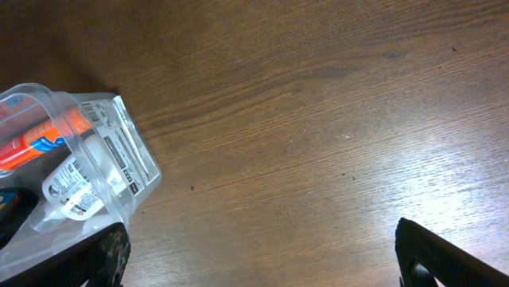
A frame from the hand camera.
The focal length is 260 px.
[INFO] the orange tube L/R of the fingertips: Left
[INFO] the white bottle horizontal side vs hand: Left
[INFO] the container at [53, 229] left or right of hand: Left
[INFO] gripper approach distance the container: 16.9cm
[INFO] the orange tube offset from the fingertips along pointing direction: 16.5cm
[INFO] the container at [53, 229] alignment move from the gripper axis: Left: 24.7cm, down: 15.8cm
